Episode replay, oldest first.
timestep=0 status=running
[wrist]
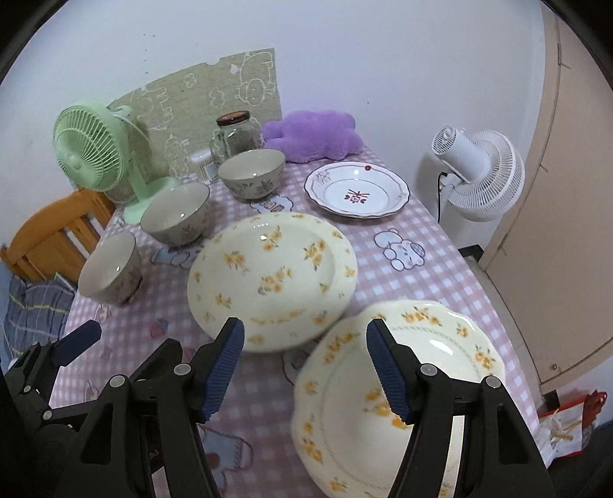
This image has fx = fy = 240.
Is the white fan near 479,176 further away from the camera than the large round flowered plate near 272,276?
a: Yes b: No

a

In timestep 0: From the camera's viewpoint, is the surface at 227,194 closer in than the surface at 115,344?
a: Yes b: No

b

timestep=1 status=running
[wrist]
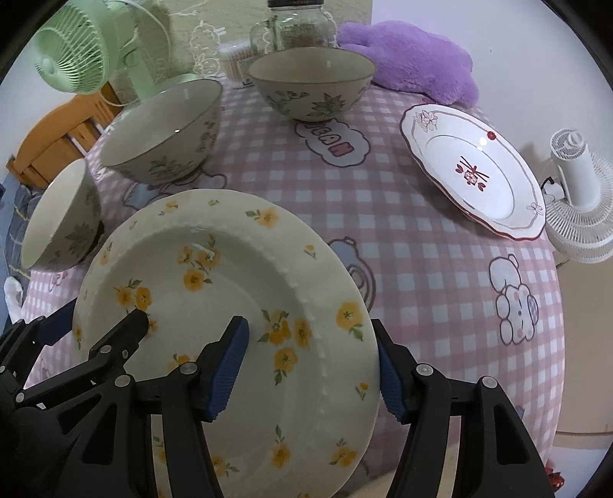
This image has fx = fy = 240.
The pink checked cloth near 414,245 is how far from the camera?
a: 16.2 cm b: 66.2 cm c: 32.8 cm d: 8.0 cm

a

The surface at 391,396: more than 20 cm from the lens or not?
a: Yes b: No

b

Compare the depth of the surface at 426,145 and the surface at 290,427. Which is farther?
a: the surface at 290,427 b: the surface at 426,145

b

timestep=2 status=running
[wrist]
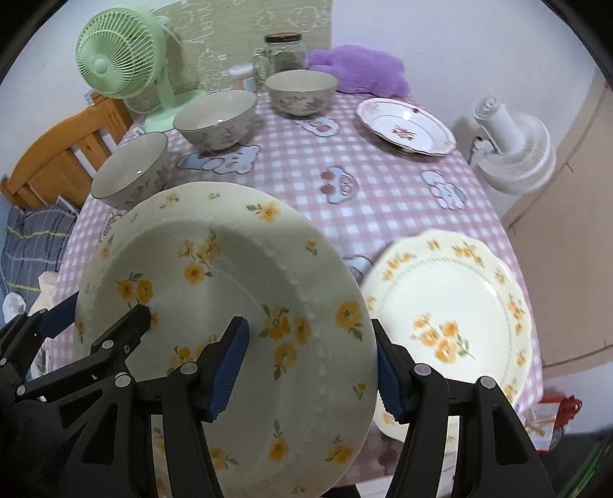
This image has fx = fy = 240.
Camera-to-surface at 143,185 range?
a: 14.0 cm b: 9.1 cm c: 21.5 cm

c

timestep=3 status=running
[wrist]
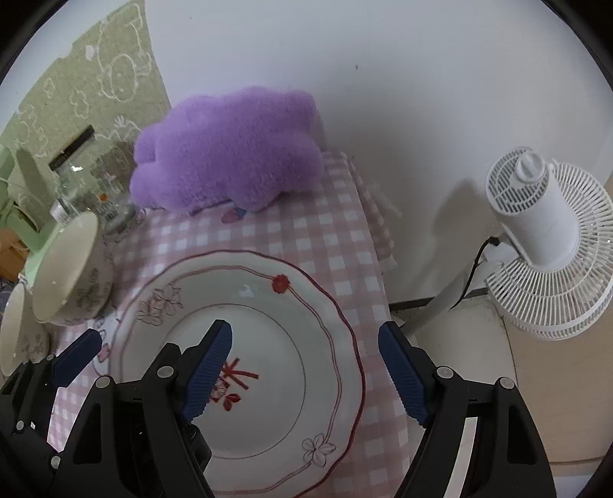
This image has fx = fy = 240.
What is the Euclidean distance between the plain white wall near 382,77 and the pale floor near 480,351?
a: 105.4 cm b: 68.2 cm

a

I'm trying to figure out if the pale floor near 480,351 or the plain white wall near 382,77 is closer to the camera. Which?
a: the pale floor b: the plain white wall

b

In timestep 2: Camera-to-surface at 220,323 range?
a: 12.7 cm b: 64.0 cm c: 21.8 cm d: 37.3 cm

a

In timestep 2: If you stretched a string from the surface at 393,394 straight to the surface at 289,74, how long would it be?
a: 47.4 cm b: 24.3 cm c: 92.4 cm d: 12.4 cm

a

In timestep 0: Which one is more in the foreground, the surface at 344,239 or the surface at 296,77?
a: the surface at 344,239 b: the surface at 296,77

a

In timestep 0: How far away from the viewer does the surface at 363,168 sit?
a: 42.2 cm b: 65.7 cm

a

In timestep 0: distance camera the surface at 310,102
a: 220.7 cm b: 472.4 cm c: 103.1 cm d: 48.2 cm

d

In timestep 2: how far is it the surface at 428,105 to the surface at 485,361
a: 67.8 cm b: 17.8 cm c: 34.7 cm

a

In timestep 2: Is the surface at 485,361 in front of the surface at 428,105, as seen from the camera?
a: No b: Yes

b

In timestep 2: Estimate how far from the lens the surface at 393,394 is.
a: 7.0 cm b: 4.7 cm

a

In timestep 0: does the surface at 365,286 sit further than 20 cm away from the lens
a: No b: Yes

b

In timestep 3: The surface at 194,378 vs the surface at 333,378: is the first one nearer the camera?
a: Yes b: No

a

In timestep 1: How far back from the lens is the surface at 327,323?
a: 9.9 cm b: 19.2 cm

a

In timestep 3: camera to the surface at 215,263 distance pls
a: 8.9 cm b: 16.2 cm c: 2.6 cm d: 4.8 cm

b

